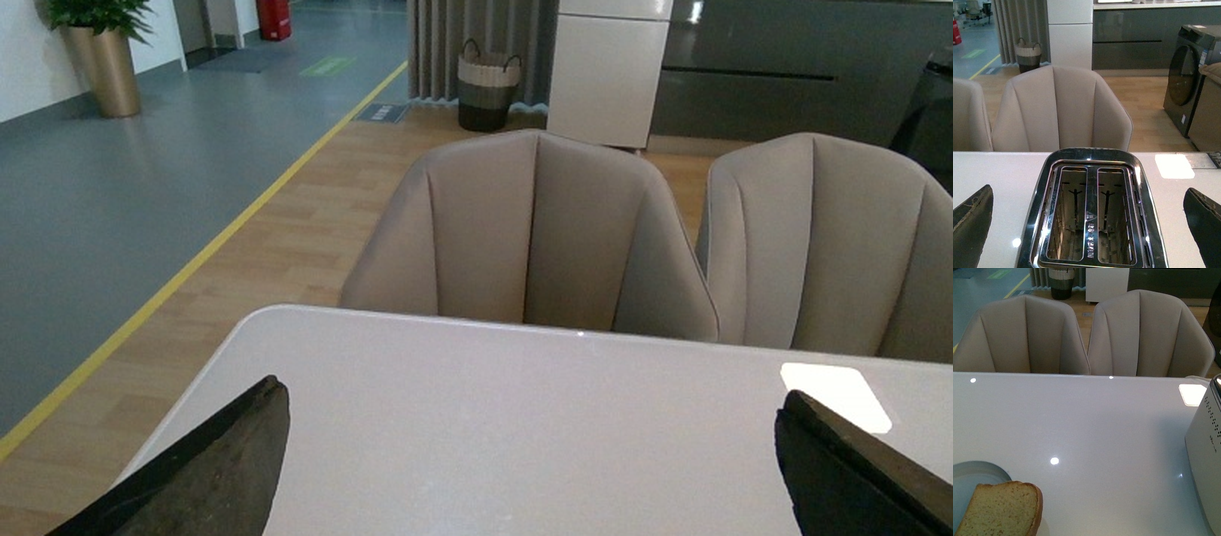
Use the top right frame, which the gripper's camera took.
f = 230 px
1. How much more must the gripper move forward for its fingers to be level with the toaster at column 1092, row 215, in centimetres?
That'd be 11.5 cm.
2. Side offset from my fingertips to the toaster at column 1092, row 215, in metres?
My estimate is 0.020 m to the right.
